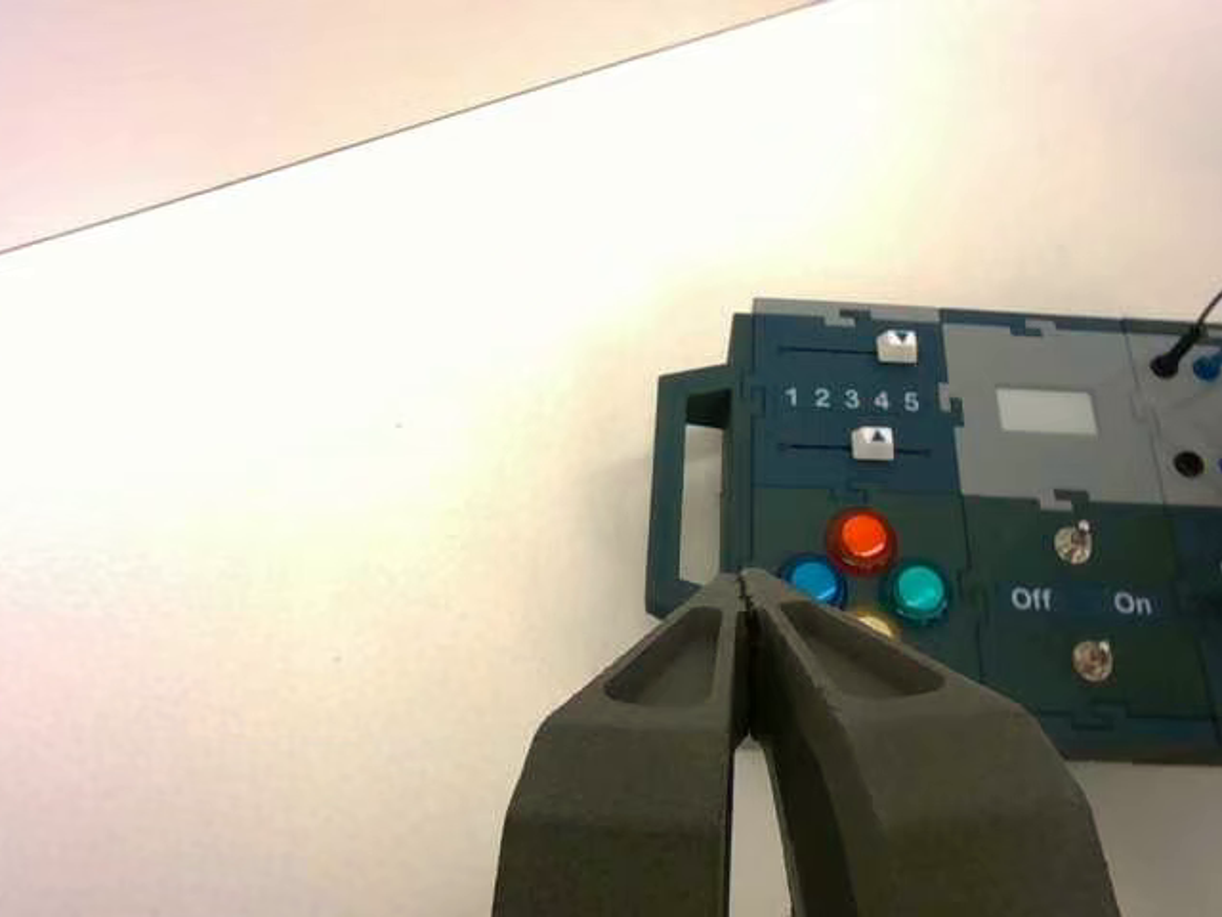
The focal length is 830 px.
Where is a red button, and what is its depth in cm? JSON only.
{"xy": [860, 539], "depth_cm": 37.0}
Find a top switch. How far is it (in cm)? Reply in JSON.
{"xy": [894, 342], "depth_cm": 41.0}
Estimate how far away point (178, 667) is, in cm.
42.8
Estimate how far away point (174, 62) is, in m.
0.492
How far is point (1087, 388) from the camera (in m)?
0.421
